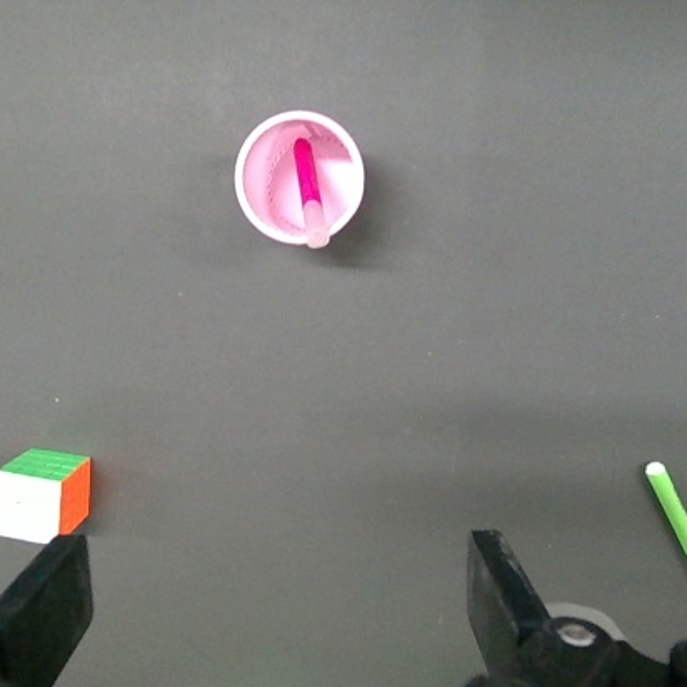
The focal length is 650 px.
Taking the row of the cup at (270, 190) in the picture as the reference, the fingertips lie below it.
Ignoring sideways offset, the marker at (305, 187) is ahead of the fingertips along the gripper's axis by 0.320 m.
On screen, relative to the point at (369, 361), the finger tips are lower.
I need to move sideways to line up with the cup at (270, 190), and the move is 0.032 m left.
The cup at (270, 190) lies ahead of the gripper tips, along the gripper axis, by 0.381 m.
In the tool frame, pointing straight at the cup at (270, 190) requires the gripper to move up.
